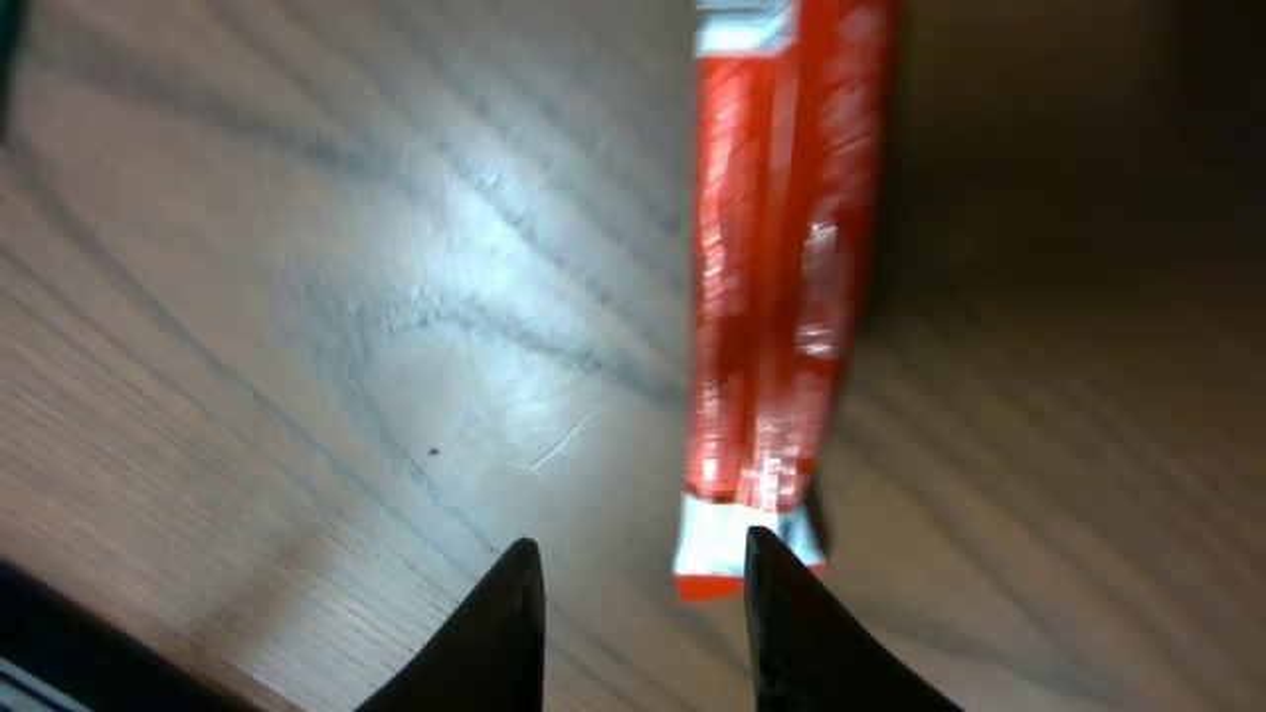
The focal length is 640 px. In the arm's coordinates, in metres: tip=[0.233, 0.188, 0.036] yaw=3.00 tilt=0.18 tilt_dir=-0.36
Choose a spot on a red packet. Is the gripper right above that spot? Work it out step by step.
Red packet: pixel (788, 52)
Going straight down, the gripper lands at: (667, 427)
Gap right in the image ≈ 0.019 m
Gap up in the image ≈ 0.074 m
Image right, in the arm's axes = (cos(yaw), sin(yaw)) = (cos(3.00), sin(3.00)) = (-0.990, 0.141)
Image up, in the arm's axes = (-sin(yaw), cos(yaw)) = (-0.141, -0.990)
Move = gap right · image right + gap up · image up = 0.019 · (-0.990, 0.141) + 0.074 · (-0.141, -0.990) = (-0.029, -0.071) m
Target = tip + move = (0.233, 0.188) + (-0.029, -0.071) = (0.204, 0.117) m
Distance to move = √((-0.029)² + (-0.071)²) = 0.077 m
Lined up (within 0.02 m)? 0.077 ≥ 0.02, so no
